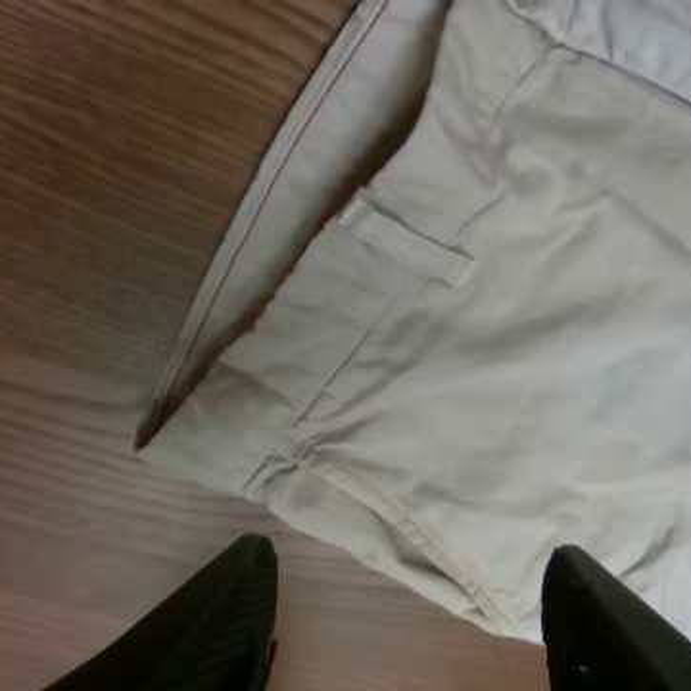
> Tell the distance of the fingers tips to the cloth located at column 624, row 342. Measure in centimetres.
The fingertips are 19.8 cm from the cloth located at column 624, row 342.
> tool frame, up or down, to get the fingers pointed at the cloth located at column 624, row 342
To aim directly at the cloth located at column 624, row 342, the end effector must shift, in its own frame, down.
